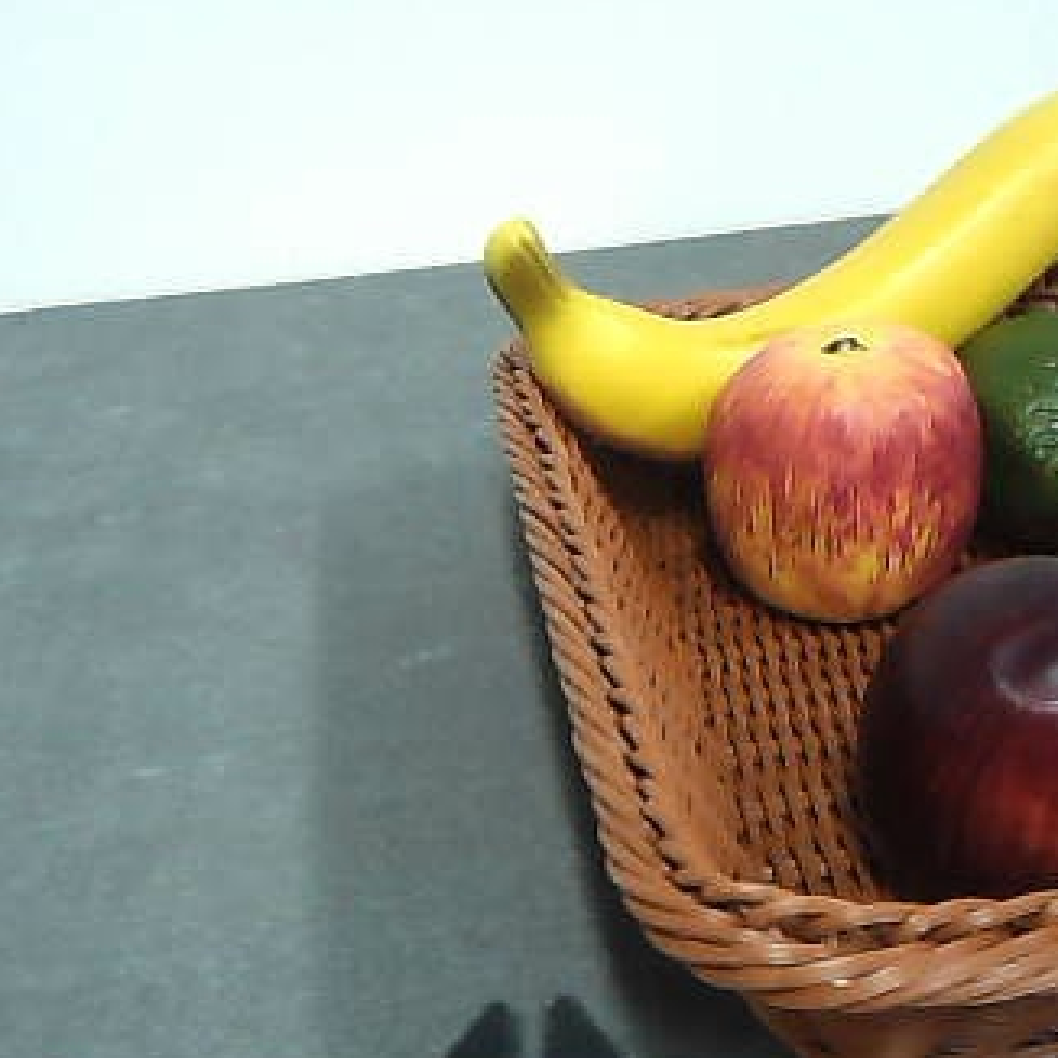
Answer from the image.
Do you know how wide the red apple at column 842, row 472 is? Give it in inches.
Approximately 2.6 inches
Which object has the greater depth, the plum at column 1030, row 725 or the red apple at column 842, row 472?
The red apple
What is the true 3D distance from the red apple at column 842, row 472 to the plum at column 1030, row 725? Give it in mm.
Approximately 105 millimeters
